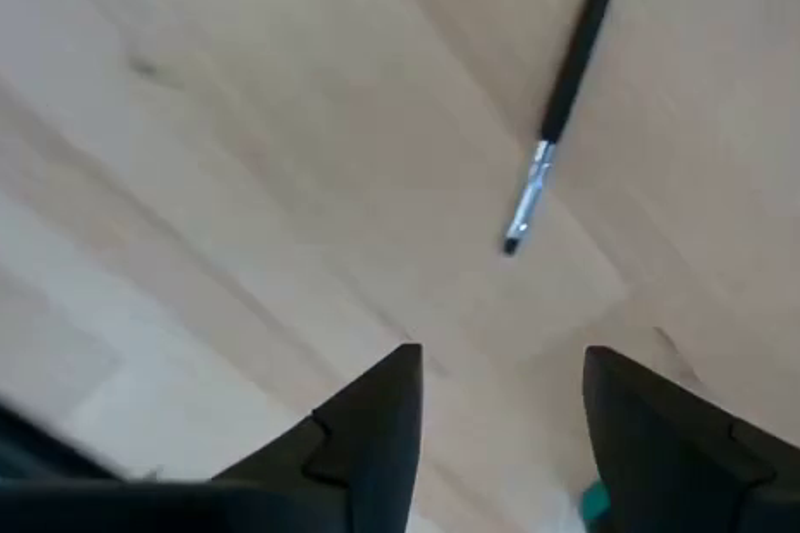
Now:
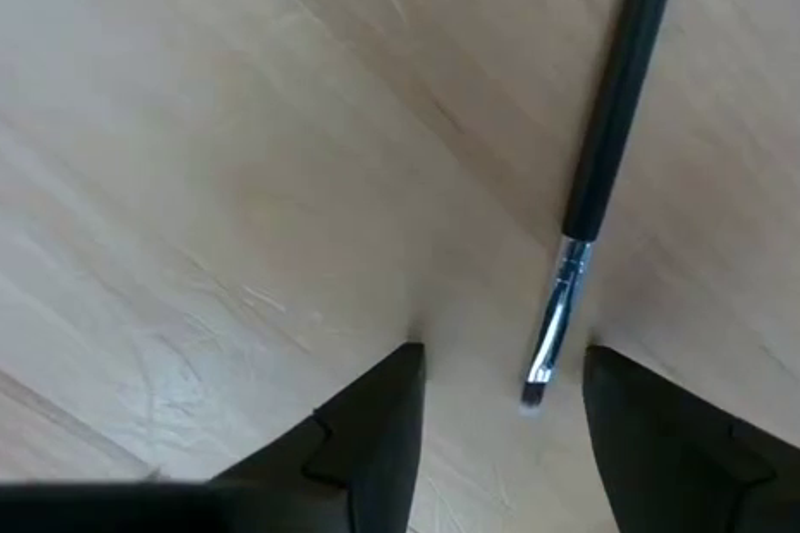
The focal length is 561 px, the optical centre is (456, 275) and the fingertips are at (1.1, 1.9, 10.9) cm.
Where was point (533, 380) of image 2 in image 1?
[511, 236]
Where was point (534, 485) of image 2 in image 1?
[506, 307]
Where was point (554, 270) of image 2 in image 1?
[530, 163]
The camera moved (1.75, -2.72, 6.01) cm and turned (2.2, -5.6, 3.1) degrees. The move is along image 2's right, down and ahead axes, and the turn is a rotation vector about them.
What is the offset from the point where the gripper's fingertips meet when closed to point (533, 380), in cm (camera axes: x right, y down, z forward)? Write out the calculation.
In image 1: (511, 236)
Lens distortion: small
With the camera's turn undone = (511, 236) rotated by (-2.2, 5.6, -3.1) degrees = (565, 253)
Parallax in y = 253 - 380 = -127 px
Pixels from centre = 253 - 275 = -22 px
Depth = (focal length · move down - pixels from centre · move ahead) / parallax = (561 · (-2.72) - (-22) · 6.01) / (-127) = (-1525.92 - (-132.22)) / (-127) = -1393.7 / (-127) = 11.0 cm
Right of the camera = (x - centre x) · depth / focal length = (533 - 456) · 11.0 / 561 = 1.5 cm
Down from the camera = (y - centre y) · depth / focal length = (380 - 275) · 11.0 / 561 = 2.1 cm
From the fingertips = (right, down, depth) - fingertips = (1.5, 2.1, 11.0) - (1.1, 1.9, 10.9) = (0.4, 0.2, 0.1) cm
Between the fingers? yes
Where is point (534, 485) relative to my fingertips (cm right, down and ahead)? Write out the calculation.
In image 1: (506, 307)
Lens distortion: small
With the camera's turn undone = (506, 307) rotated by (-2.2, 5.6, -3.1) degrees = (564, 325)
Parallax in y = 325 - 485 = -160 px
Pixels from centre = 325 - 275 = 50 px
Depth = (focal length · move down - pixels from centre · move ahead) / parallax = (561 · (-2.72) - 50 · 6.01) / (-160) = (-1525.92 - 300.5) / (-160) = -1826.42 / (-160) = 11.4 cm
Right of the camera = (x - centre x) · depth / focal length = (534 - 456) · 11.4 / 561 = 1.6 cm
Down from the camera = (y - centre y) · depth / focal length = (485 - 275) · 11.4 / 561 = 4.3 cm
From the fingertips = (right, down, depth) - fingertips = (1.6, 4.3, 11.4) - (1.1, 1.9, 10.9) = (0.5, 2.4, 0.5) cm
Between the fingers? no
